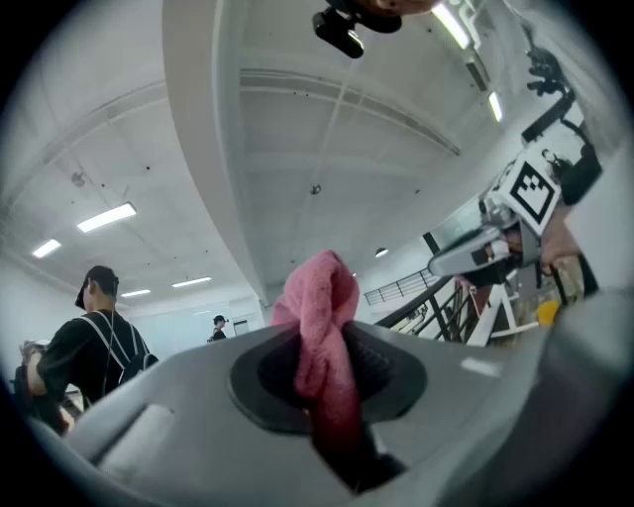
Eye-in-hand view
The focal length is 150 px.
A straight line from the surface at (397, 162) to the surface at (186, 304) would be 764 centimetres long.
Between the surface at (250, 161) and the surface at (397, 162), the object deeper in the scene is the surface at (397, 162).
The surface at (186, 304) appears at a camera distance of 391 centimetres.
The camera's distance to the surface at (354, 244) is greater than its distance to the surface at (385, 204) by 212 centimetres.
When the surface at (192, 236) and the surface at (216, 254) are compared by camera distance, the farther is the surface at (216, 254).
